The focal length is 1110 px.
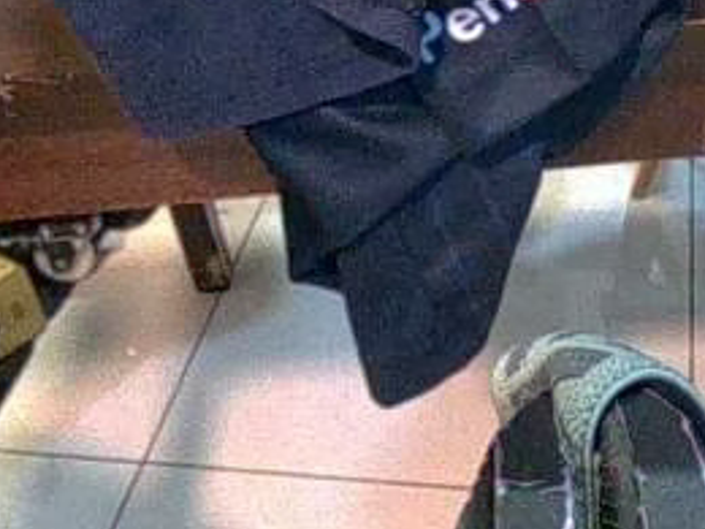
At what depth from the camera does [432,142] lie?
36.8cm

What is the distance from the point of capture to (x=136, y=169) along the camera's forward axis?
1.411 ft

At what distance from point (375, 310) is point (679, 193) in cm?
92.2

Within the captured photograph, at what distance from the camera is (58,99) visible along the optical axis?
1.332 ft

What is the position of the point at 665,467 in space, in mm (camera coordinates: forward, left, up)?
(85, -25, -17)

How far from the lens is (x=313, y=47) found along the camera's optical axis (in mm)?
352

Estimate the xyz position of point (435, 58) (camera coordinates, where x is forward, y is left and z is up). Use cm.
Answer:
(35.4, -2.8, 6.8)

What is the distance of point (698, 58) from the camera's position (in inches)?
15.26

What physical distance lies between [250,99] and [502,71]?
0.09m

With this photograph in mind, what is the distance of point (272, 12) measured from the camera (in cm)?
35.2

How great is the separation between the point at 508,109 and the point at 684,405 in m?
0.26

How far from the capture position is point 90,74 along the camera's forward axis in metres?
0.40

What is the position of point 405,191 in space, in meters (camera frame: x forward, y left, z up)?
(0.375, -0.019, 0.025)

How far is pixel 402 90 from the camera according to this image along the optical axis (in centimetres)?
36.3

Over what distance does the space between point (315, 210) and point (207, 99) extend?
53 millimetres

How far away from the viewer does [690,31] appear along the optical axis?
0.38 metres
